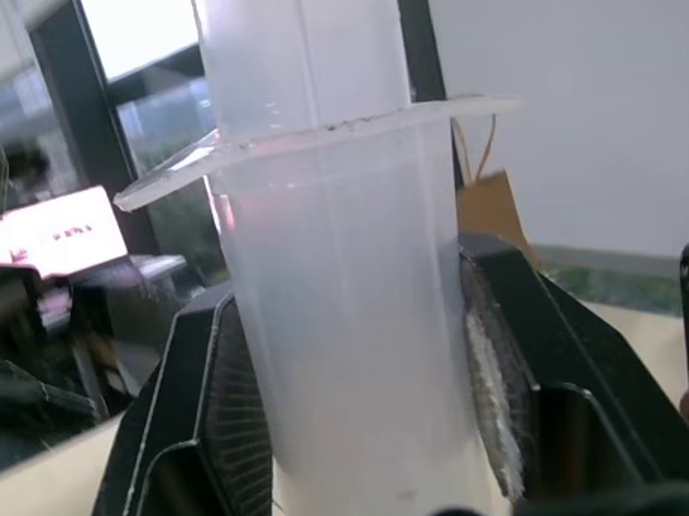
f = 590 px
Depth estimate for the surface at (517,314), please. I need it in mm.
about 76 mm
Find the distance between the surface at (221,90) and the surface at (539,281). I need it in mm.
about 50 mm
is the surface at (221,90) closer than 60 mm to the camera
no
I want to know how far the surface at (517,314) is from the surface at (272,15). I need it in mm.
about 49 mm
